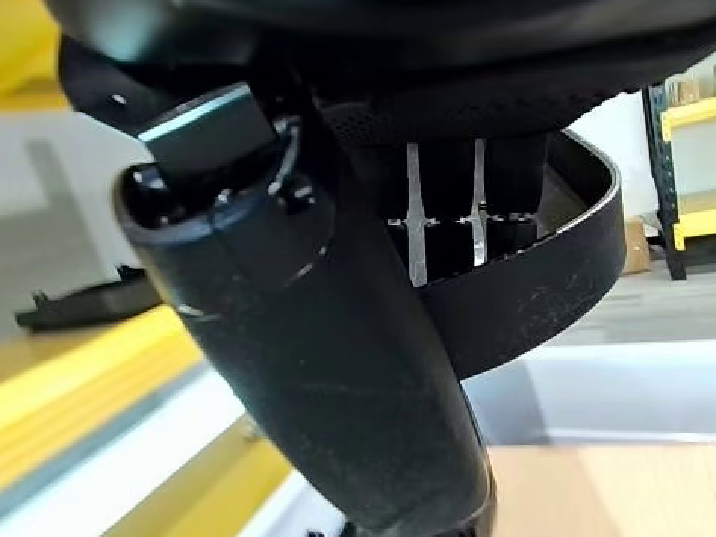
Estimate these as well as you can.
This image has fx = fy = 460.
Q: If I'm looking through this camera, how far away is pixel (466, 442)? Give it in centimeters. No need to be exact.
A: 9
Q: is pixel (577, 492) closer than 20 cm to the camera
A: No.
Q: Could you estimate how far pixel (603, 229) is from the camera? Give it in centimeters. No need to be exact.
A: 10
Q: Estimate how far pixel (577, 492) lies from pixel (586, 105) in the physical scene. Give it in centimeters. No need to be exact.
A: 28
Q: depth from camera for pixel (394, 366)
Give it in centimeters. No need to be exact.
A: 8
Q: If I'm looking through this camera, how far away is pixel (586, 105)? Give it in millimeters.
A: 70
